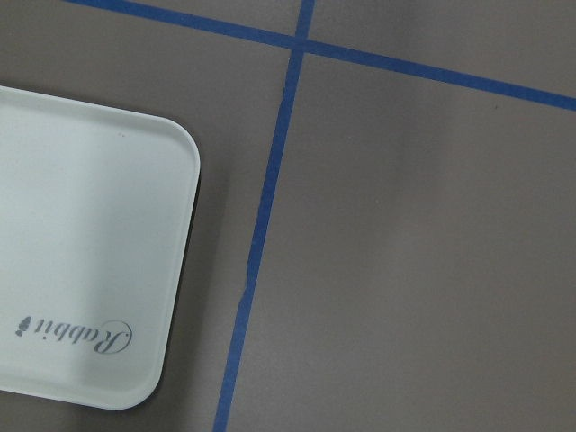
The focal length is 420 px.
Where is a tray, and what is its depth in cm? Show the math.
Location: (99, 180)
Edge pixels: (51, 397), (104, 107)
Size in pixels = √((104 - 51)² + (397 - 107)²) = 295 px
Actual size ≈ 22.6 cm
Distance from the camera = focal length × actual size / size in pixels = 420 × 22.6 / 295 = 32.2 cm
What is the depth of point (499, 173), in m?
0.330
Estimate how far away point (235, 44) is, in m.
0.323
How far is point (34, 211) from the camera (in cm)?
31.9
